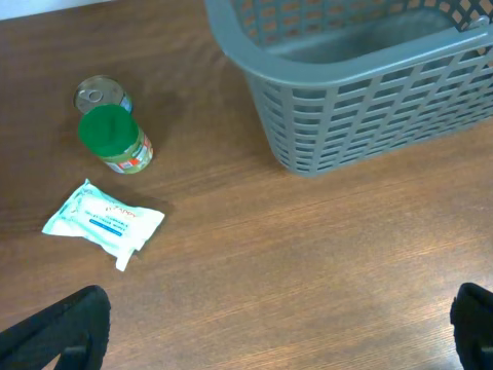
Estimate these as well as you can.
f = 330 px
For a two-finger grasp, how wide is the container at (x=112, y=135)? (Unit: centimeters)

6.1cm

